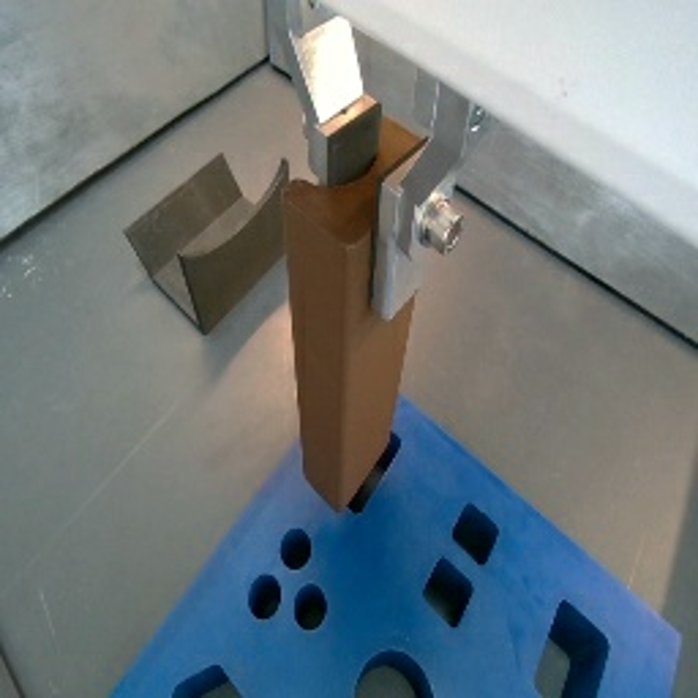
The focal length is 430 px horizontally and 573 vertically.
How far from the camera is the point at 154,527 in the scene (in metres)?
0.310

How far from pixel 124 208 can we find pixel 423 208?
1.467 feet

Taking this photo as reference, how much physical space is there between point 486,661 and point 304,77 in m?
0.232

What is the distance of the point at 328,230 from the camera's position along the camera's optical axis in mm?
129

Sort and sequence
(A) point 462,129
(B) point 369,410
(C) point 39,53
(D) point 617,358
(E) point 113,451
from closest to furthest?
(A) point 462,129, (B) point 369,410, (E) point 113,451, (D) point 617,358, (C) point 39,53

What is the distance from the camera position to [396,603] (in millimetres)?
242

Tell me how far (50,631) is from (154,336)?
18.5 centimetres

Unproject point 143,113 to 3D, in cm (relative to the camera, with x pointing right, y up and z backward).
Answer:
(-23.7, 21.5, -50.7)

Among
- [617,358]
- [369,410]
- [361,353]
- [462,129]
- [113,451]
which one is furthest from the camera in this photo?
[617,358]

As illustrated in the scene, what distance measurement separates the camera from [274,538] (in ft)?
0.845

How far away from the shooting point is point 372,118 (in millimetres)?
135

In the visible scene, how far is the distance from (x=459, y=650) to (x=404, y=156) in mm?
197

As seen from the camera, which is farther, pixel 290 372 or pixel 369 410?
pixel 290 372

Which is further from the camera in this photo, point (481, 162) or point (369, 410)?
point (481, 162)

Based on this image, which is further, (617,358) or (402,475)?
(617,358)

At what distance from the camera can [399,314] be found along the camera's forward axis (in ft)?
0.587

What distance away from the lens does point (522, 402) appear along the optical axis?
36.0 centimetres

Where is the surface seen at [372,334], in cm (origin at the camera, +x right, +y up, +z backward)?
(1.2, 0.5, -16.6)

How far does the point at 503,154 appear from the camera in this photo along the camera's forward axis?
17.88 inches

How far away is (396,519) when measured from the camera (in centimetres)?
26.4

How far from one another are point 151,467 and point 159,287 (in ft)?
0.470

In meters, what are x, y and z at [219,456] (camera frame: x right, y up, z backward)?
(-0.096, -0.062, -0.336)

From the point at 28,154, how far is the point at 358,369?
0.460m
